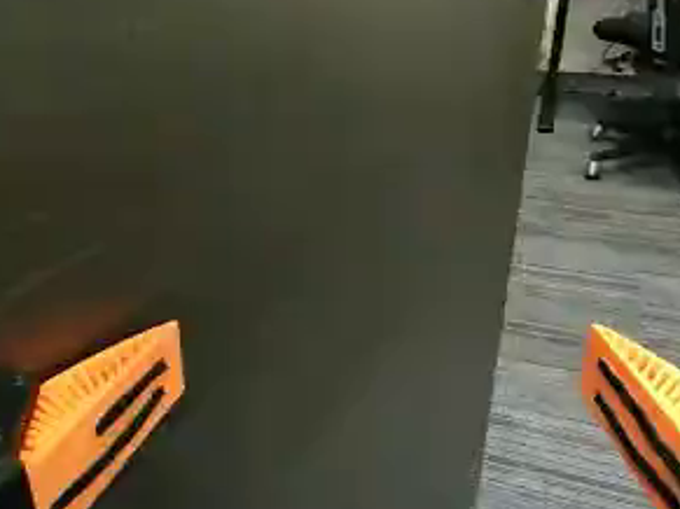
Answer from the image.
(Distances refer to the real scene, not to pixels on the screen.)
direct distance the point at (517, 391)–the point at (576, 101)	1.96 meters
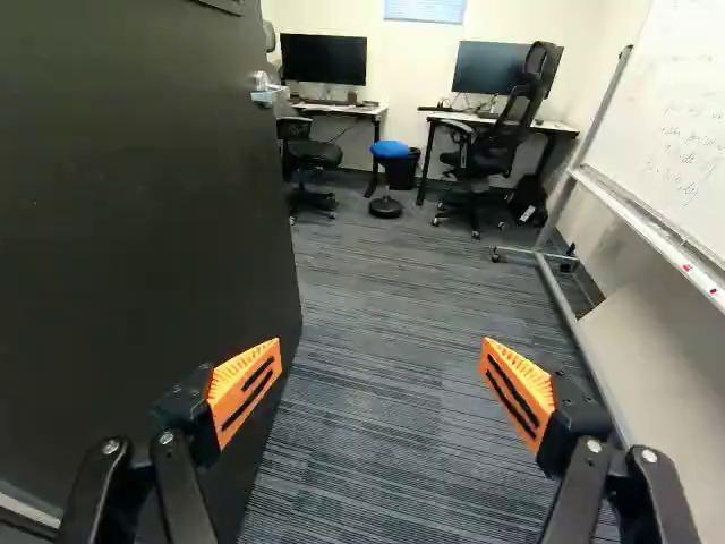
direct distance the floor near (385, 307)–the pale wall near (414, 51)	2.53 meters
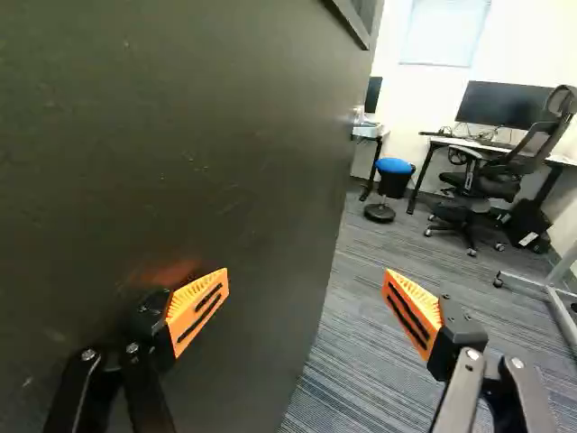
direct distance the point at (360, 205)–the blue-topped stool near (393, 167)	0.68 meters
